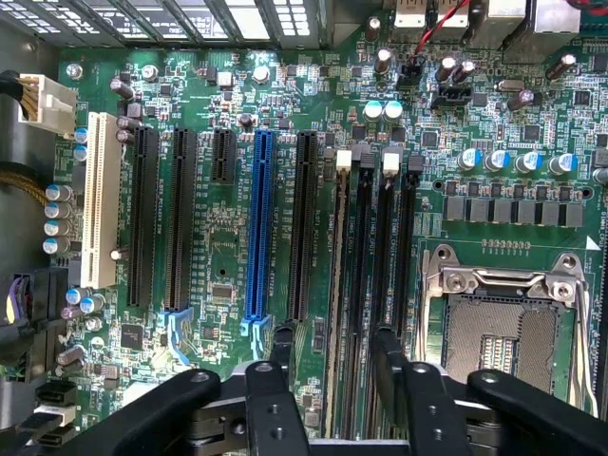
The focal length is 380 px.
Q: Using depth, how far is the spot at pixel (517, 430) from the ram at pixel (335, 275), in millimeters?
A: 100
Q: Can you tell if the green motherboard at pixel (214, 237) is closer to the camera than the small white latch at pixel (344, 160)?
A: No
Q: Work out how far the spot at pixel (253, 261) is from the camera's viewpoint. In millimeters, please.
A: 179
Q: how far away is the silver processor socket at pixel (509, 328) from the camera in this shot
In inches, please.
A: 6.8
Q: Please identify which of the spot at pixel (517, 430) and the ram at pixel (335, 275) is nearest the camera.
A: spot at pixel (517, 430)
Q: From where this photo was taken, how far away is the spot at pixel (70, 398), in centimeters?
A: 19.6
